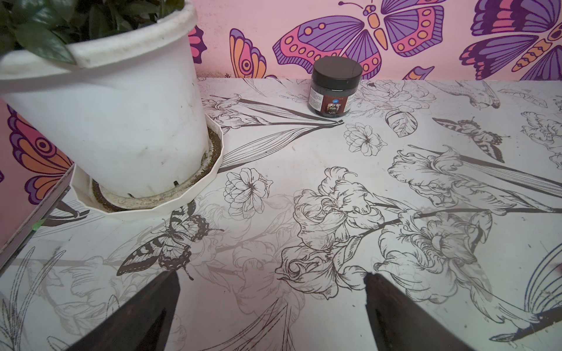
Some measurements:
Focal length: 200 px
Input: Approach-axis distance from fingertips to the dark jar located at 334,87, please. Give it in centimeters. Just the number.
Output: 23
Input: How far is the white potted plant located at 121,121 from my fingertips? Give it in centimeters. Just the number.
Output: 15
Input: What side-to-side motion aligns the claw with the dark jar located at 334,87? Give it in centimeters. Just the number. Positive means left.
Output: -9
